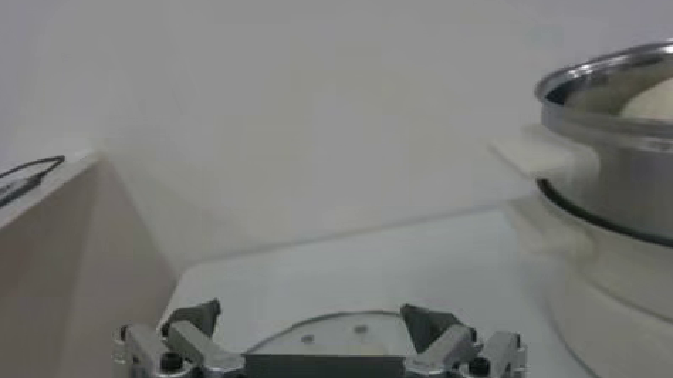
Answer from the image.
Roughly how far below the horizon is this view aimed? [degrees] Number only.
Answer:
22
